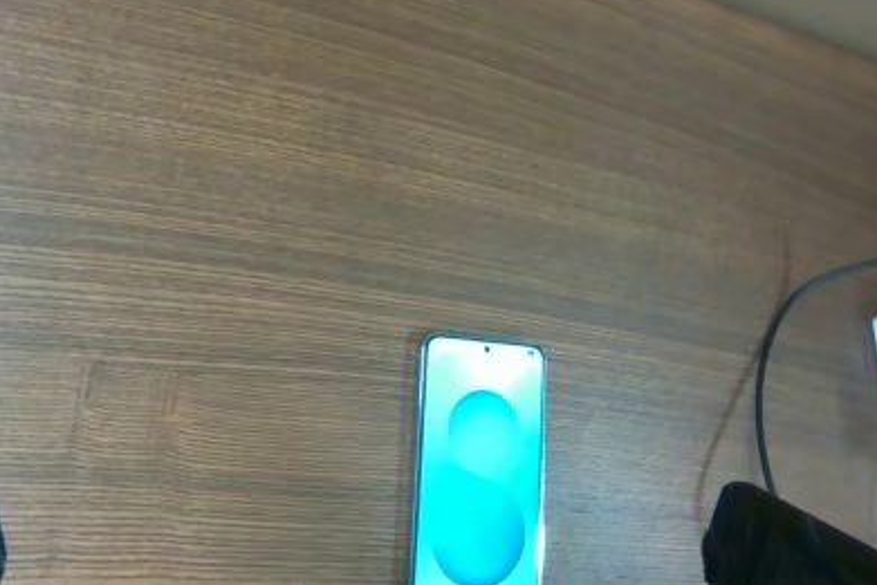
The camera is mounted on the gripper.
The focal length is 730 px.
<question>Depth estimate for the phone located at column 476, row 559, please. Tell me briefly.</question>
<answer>Roughly 35.1 centimetres from the viewpoint.</answer>
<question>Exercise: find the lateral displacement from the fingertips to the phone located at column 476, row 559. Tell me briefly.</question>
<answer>It comes to 5.6 centimetres right.</answer>
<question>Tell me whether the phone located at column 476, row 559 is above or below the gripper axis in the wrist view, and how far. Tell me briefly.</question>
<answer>Offset is 21.0 centimetres down.</answer>
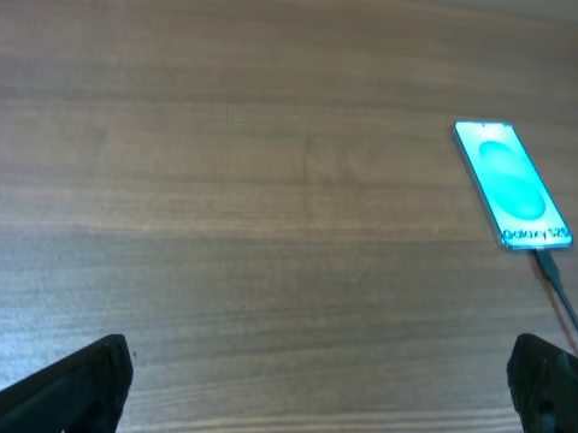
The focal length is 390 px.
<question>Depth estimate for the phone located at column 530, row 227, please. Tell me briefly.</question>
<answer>Roughly 33.5 centimetres from the viewpoint.</answer>
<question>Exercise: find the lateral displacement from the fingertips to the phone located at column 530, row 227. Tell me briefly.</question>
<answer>It comes to 17.9 centimetres right.</answer>
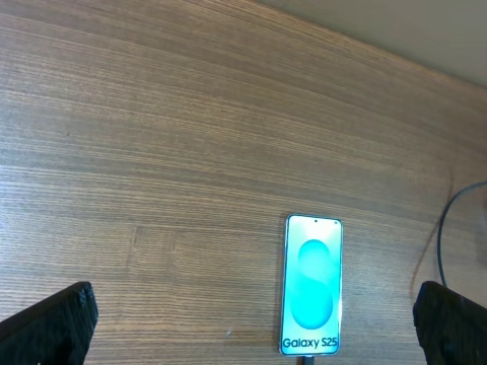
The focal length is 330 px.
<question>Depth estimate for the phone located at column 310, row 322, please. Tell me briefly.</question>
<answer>Roughly 35.0 centimetres from the viewpoint.</answer>
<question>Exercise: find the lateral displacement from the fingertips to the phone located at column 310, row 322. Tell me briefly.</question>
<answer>It comes to 5.6 centimetres right.</answer>
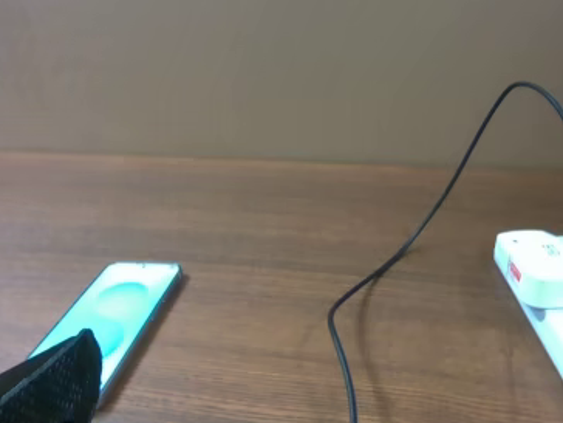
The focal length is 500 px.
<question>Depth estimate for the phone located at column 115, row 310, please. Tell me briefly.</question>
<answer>Roughly 38.3 centimetres from the viewpoint.</answer>
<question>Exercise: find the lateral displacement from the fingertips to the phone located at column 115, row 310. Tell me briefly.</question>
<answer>It comes to 17.5 centimetres left.</answer>
